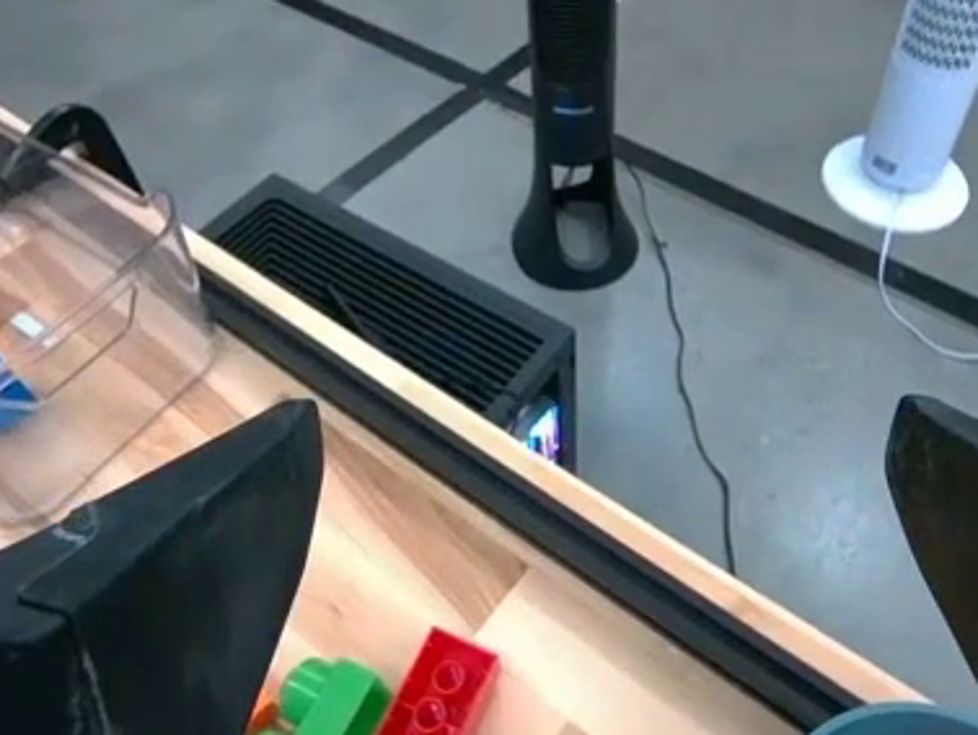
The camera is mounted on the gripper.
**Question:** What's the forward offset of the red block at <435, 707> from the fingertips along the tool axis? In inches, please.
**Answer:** 6.5

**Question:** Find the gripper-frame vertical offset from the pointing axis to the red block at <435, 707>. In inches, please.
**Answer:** 8.6 down

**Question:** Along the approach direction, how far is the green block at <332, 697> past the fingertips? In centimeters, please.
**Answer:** 16.0

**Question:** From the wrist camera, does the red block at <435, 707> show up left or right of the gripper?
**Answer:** left

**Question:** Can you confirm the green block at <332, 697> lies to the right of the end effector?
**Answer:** No

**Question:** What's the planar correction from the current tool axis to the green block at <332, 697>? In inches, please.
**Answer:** 3.8 to the left and 8.3 down

